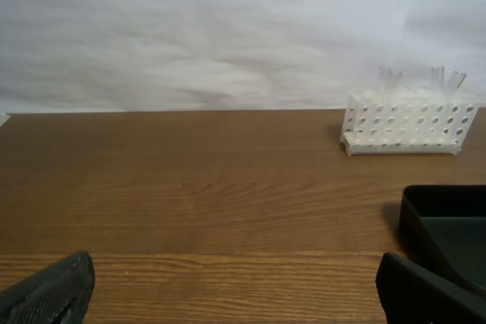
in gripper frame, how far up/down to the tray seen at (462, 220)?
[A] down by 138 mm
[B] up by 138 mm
A

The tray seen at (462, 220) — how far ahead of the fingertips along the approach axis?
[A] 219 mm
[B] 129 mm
A

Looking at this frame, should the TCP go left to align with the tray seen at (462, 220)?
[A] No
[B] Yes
A

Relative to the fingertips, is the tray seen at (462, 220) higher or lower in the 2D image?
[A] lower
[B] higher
B

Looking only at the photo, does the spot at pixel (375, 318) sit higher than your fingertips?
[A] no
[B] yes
A

